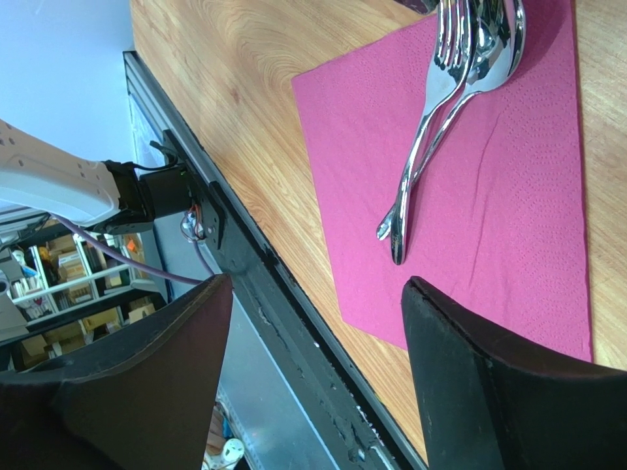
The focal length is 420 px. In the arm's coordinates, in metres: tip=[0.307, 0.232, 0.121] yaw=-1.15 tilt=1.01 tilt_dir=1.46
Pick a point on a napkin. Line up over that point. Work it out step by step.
Napkin: pixel (511, 195)
Spot straight below the gripper: (493, 212)
Offset right in the image ≈ 0.008 m
Offset up in the image ≈ 0.011 m
Image right, in the arm's axes = (cos(yaw), sin(yaw)) = (cos(-1.15), sin(-1.15)) = (0.408, -0.913)
Image up, in the arm's axes = (-sin(yaw), cos(yaw)) = (0.913, 0.408)
Move = offset right × image right + offset up × image up = 0.008 × (0.408, -0.913) + 0.011 × (0.913, 0.408) = (0.013, -0.003) m
New position = tip + move = (0.307, 0.232) + (0.013, -0.003) = (0.320, 0.229) m
Length of the move = √(0.013² + (-0.003)²) = 0.013 m
Lined up to begin with (within 0.02 m)? 0.013 < 0.02, so yes
